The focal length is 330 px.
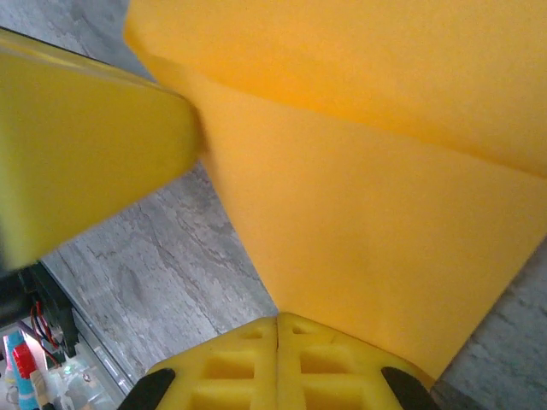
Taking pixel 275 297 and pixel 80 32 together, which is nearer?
pixel 275 297

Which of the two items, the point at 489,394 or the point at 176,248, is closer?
the point at 489,394

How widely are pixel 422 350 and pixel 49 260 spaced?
13.23 inches

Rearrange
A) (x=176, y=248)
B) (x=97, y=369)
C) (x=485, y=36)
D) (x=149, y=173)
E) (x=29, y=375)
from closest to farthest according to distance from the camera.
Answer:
(x=485, y=36)
(x=149, y=173)
(x=176, y=248)
(x=97, y=369)
(x=29, y=375)

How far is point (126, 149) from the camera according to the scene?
63 millimetres

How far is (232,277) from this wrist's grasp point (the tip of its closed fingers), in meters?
0.022

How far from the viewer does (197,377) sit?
62mm

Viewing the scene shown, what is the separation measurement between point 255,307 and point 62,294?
27.7 centimetres

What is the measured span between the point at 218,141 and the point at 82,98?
0.118 ft

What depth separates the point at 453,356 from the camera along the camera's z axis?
61 mm

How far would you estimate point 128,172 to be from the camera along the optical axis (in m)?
0.064

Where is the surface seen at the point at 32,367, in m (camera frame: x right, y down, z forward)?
(-0.480, 0.322, 0.654)

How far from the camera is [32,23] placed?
16.5 cm

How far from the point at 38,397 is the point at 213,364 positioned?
0.789 meters

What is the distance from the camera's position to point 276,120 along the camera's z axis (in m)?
0.072

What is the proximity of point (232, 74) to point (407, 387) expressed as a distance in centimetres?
7.3

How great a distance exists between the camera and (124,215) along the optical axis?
0.152 meters

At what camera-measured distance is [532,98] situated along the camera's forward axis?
4.2cm

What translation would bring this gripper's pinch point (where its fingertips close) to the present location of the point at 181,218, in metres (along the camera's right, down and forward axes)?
(-0.034, -0.031, 0.023)

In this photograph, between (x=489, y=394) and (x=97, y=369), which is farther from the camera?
(x=97, y=369)

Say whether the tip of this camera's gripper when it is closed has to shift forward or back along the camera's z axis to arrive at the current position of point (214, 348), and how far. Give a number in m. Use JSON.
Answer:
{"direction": "back", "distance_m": 0.021}

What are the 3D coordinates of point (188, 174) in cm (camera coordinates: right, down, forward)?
(-2.7, -1.0, 10.6)

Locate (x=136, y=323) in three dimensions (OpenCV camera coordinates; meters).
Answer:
(-0.076, 0.065, 0.181)

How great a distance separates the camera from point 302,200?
73 mm

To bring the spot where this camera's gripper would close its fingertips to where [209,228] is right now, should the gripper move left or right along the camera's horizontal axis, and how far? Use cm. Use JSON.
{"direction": "left", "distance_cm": 2.2}

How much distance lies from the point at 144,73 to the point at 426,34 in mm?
90

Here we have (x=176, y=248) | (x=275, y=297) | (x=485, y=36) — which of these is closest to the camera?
(x=485, y=36)
